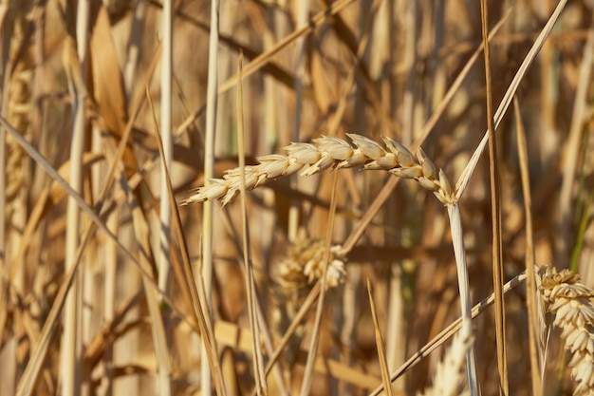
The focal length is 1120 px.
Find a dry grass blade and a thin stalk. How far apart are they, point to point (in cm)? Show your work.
Dry grass blade: at (246, 242), depth ≈ 31.6 cm
Thin stalk: at (71, 208), depth ≈ 42.0 cm
Offset in the image plane ≈ 7.1 cm
Depth offset = 42.0 - 31.6 = 10.4 cm
Total distance = √(offset in the image plane² + depth offset²) = √(7.1² + 10.4²) = 12.6 cm
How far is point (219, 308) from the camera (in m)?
0.505
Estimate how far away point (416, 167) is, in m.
0.291
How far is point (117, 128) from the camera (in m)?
0.433
